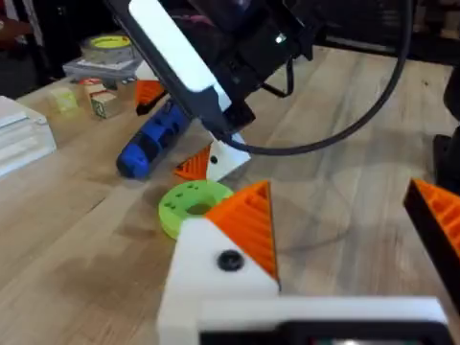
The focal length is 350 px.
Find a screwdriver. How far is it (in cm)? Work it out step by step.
Location: (149, 144)
Endpoints: (139, 130), (165, 152)
Size in the image = √((165 − 139)² + (152 − 130)²) = 34 px
Real size ≈ 4.4 cm
Depth = focal length × real size ÷ size in the image = 350 × 4.4 ÷ 34 = 45.3 cm
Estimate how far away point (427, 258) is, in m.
0.366
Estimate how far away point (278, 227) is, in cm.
39.2
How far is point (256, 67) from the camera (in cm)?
36.9
